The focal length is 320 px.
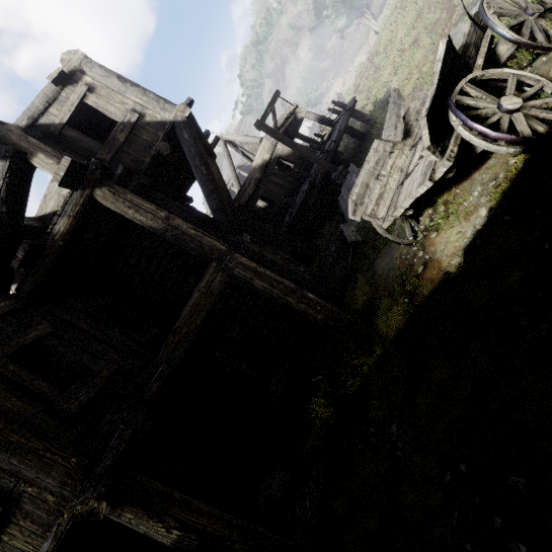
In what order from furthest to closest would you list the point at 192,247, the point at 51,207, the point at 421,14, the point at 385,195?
the point at 421,14, the point at 51,207, the point at 192,247, the point at 385,195

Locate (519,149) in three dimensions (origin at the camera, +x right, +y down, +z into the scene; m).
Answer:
(2.29, -1.20, 3.05)

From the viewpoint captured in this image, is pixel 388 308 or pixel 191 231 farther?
pixel 191 231

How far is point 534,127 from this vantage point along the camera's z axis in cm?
318

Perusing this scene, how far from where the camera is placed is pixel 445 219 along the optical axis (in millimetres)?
4536

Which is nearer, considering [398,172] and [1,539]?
[1,539]

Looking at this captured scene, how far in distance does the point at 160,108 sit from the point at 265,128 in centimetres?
529

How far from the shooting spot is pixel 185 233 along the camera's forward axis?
565cm

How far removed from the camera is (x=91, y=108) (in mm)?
8641

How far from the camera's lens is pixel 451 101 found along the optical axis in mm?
3280

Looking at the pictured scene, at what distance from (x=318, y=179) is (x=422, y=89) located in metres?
9.64

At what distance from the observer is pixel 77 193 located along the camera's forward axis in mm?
5418

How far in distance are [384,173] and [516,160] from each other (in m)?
1.87

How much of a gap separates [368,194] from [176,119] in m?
5.21

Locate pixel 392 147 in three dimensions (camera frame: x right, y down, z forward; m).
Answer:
(1.92, -2.13, 5.28)

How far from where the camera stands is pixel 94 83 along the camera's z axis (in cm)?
735

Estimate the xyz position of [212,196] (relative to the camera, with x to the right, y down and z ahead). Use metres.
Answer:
(-1.57, -1.95, 7.82)

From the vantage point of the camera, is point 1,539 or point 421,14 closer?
point 1,539

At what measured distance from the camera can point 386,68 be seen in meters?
18.4

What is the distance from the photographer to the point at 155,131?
7611 millimetres

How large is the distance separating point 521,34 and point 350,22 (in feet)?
215

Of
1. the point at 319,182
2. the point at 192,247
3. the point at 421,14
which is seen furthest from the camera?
the point at 421,14

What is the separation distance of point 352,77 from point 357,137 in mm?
20033
